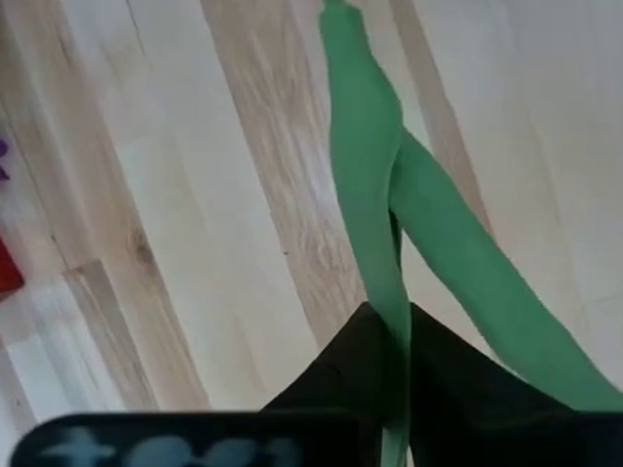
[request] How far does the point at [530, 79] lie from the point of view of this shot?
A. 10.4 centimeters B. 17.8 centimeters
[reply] B. 17.8 centimeters
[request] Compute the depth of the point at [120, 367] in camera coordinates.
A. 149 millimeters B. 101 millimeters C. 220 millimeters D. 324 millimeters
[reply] D. 324 millimeters
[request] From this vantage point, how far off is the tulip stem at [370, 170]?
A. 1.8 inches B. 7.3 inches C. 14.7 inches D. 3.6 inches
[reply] D. 3.6 inches
